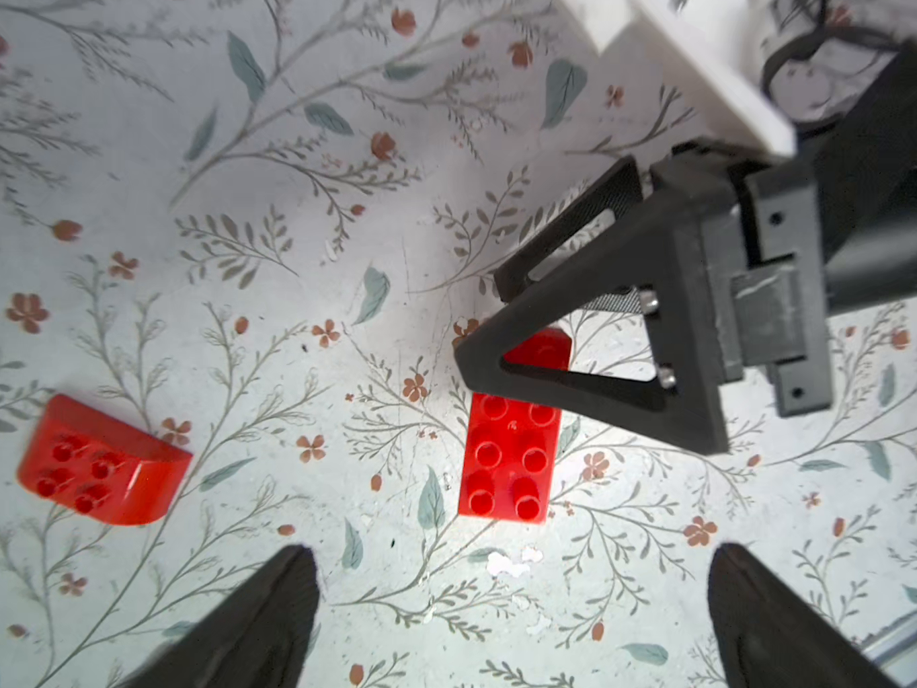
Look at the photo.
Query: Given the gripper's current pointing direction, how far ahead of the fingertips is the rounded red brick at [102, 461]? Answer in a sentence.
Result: In the pointing direction, the distance still to close between the jaws and the rounded red brick at [102, 461] is 8.0 cm.
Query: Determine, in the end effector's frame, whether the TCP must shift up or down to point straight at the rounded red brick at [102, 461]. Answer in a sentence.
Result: In gripper coordinates, the vertical direction toward the rounded red brick at [102, 461] is down.
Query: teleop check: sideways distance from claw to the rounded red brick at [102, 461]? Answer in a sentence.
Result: The lateral offset of the rounded red brick at [102, 461] from the gripper fingertips is 17.6 cm to the left.
